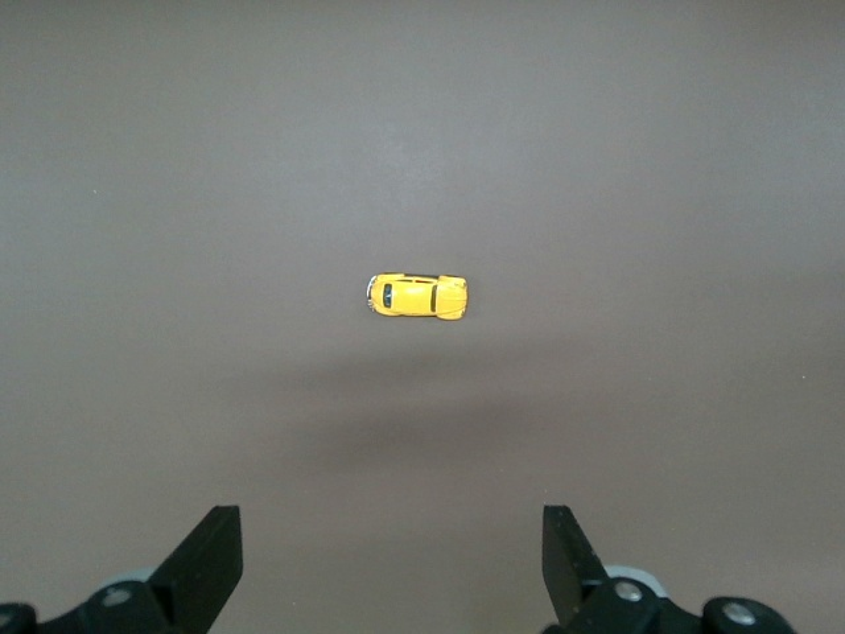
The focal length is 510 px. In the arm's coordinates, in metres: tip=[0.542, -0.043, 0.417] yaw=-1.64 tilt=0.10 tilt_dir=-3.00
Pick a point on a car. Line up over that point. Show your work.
Car: at (416, 297)
Going straight down, the gripper lands at: (409, 314)
Offset right in the picture ≈ 0.008 m
Offset up in the picture ≈ 0.018 m
Picture right, in the arm's axes = (cos(yaw), sin(yaw)) = (cos(-1.64), sin(-1.64)) = (-0.069, -0.998)
Picture up, in the arm's axes = (-sin(yaw), cos(yaw)) = (0.998, -0.069)
Move = offset right * picture right + offset up * picture up = 0.008 * (-0.069, -0.998) + 0.018 * (0.998, -0.069) = (0.017, -0.009) m
Target = tip + move = (0.542, -0.043) + (0.017, -0.009) = (0.559, -0.052) m
Distance to move = sqrt(0.017^2 + (-0.009)^2) = 0.019 m
Lined up already (within 0.02 m)? 0.019 < 0.02, so yes
